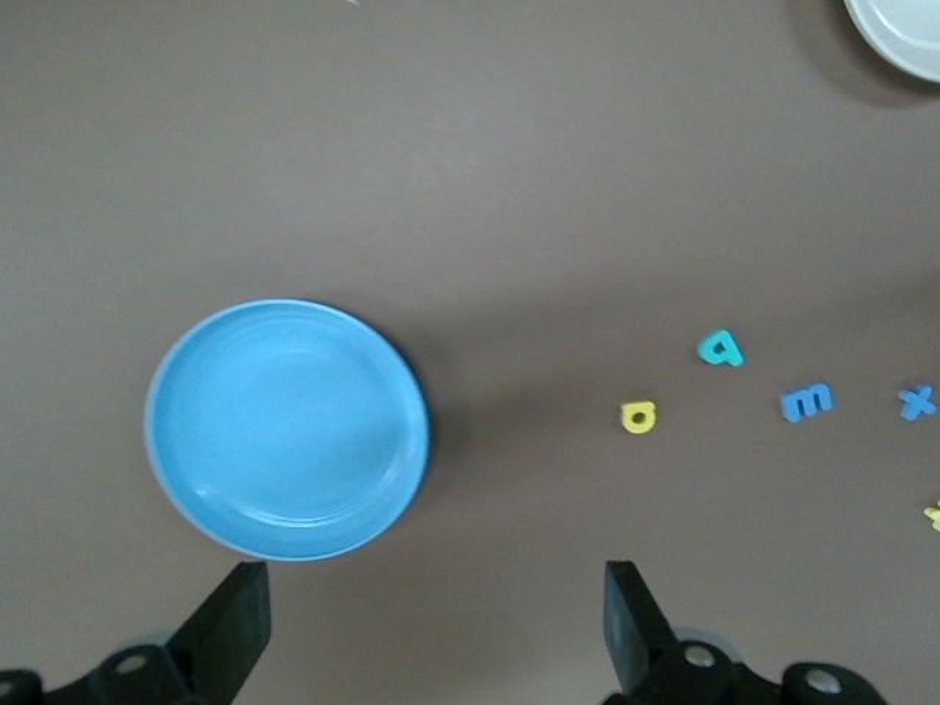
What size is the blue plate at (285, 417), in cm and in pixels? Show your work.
True size: about 19.7 cm
Edges: (146, 430), (428, 430)
Size in pixels = 428 - 146 = 282 px
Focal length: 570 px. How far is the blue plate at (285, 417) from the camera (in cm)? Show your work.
Depth = focal length * true size / size in pixels = 570 * 19.7 / 282 = 39.8 cm
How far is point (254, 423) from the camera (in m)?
0.423
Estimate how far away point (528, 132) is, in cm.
39.6
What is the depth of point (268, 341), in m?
0.409
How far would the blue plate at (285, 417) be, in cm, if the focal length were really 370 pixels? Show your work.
Depth = focal length * true size / size in pixels = 370 * 19.7 / 282 = 25.8 cm
